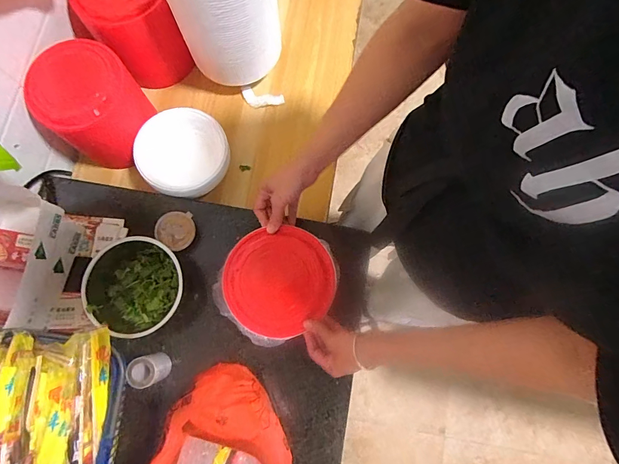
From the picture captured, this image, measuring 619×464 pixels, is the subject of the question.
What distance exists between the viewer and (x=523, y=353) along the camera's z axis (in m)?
0.35

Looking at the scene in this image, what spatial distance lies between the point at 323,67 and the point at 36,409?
75.1cm

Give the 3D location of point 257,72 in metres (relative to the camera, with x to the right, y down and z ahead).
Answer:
(-0.096, -0.293, 0.671)

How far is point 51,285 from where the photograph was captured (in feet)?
1.86

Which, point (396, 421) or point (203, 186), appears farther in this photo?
point (396, 421)

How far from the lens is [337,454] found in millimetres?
533

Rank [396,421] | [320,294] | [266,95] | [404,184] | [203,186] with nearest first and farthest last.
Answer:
[404,184]
[320,294]
[203,186]
[266,95]
[396,421]

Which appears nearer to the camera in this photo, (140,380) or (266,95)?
(140,380)

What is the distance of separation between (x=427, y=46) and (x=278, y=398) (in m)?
0.52

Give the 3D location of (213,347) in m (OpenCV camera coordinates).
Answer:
(-0.154, 0.186, 0.571)

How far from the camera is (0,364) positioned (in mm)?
455

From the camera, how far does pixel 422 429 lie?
127.0 centimetres

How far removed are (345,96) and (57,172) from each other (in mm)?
546

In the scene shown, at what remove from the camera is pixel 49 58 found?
1.844ft

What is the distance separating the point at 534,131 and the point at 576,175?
3.8 centimetres

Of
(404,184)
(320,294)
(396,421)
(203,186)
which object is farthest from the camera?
(396,421)

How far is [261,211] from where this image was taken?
56.9cm

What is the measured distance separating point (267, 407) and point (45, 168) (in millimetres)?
563

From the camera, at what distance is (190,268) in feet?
2.00

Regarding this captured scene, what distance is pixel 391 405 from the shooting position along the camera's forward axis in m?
1.28

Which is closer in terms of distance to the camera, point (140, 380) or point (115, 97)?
point (140, 380)

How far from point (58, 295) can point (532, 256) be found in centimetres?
65.4

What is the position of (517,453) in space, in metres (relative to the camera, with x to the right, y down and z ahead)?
(0.713, 0.765, 1.246)
